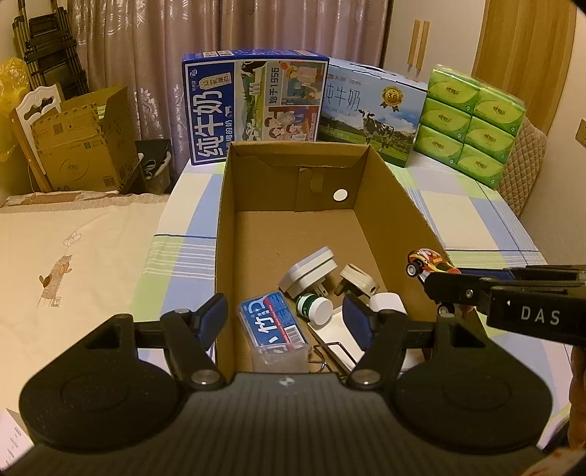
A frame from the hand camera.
Question: How far away from the viewer does the white cap located at (315,309) sit? Round it.
Answer: 11 inches.

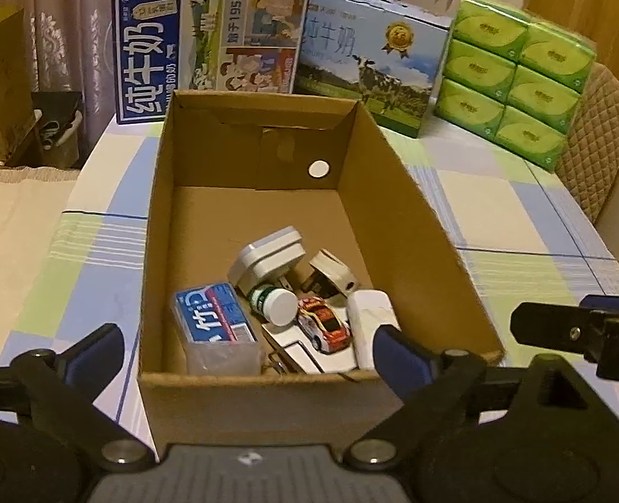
Question: How far away from the viewer does the red toy car located at (324,324) sit? Round it.
Answer: 14 inches.

